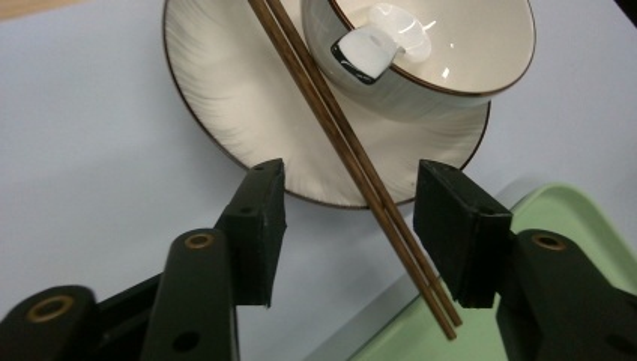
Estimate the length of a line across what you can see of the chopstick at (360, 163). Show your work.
Real size ≈ 1.1 cm
Opposite edges: (348, 171), (369, 159)
Apparent size = √((369 - 348)² + (171 - 159)²) = 24 px
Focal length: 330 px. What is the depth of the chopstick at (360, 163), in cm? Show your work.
Distance from the camera = focal length · real size / apparent size = 330 · 1.1 / 24 = 15.1 cm
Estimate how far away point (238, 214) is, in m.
0.073
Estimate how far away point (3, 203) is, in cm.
13.9
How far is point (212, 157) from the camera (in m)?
0.169
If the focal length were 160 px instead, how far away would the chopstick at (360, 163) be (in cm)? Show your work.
Distance from the camera = focal length · real size / apparent size = 160 · 1.1 / 24 = 7.3 cm
